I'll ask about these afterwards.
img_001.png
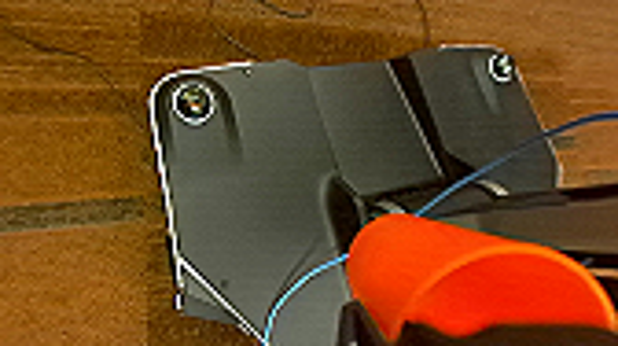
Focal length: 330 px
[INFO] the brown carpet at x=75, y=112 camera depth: 57 centimeters
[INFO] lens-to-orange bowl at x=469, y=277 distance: 16 centimeters
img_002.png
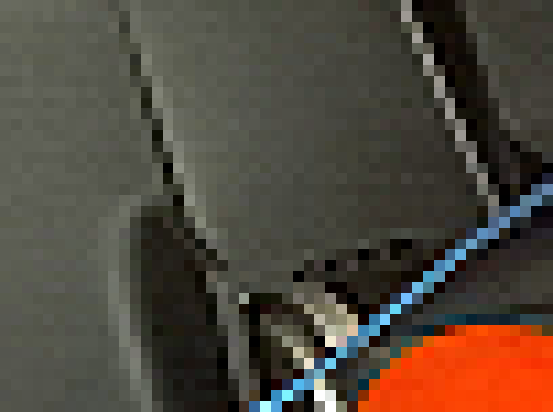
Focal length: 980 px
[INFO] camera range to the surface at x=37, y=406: 39 centimeters
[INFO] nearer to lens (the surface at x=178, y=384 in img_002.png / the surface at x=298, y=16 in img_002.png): The surface at x=178, y=384 in img_002.png
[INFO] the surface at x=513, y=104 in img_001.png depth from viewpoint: 60 centimeters
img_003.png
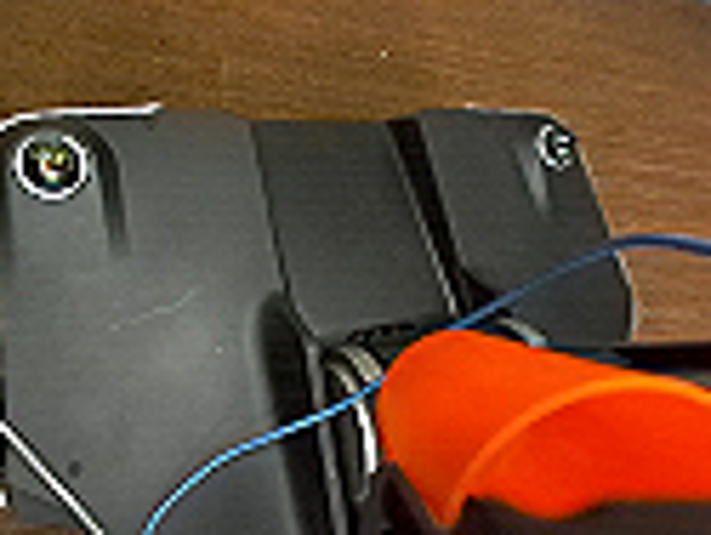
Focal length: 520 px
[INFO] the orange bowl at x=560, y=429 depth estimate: 18 centimeters
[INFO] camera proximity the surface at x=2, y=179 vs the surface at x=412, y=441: The surface at x=412, y=441
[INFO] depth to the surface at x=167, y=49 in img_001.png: 63 centimeters
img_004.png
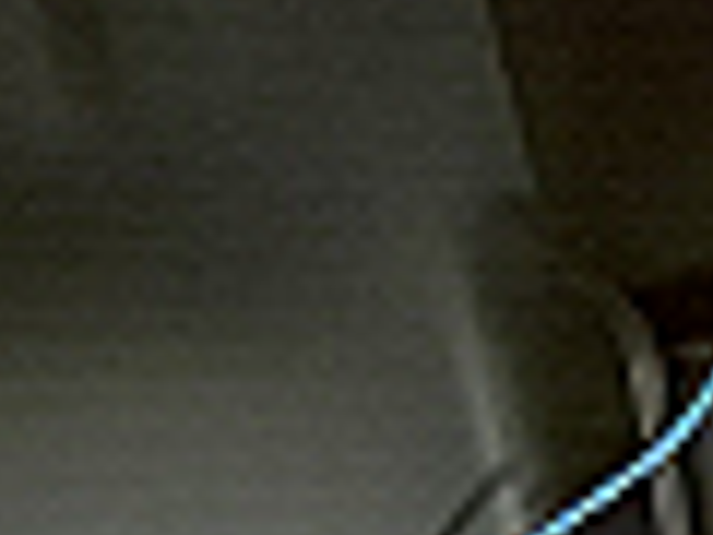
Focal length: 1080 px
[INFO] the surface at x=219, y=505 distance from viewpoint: 31 centimeters
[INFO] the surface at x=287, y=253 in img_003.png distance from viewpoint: 50 centimeters
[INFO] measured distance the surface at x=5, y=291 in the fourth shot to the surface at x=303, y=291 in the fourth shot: 8 centimeters
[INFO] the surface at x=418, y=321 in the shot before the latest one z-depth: 53 centimeters
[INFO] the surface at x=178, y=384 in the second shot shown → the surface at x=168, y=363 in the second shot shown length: 1 centimeter
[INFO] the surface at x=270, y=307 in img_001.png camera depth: 39 centimeters
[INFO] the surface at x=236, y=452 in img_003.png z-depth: 38 centimeters
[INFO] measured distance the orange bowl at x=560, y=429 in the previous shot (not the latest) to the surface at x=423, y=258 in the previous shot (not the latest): 38 centimeters
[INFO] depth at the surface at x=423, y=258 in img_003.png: 56 centimeters
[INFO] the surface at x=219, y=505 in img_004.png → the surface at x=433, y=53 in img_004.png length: 15 centimeters
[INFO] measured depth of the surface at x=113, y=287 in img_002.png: 42 centimeters
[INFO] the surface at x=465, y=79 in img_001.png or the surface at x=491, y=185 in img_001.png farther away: The surface at x=465, y=79 in img_001.png
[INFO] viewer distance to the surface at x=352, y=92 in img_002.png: 54 centimeters
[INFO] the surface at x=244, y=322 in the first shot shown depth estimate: 38 centimeters
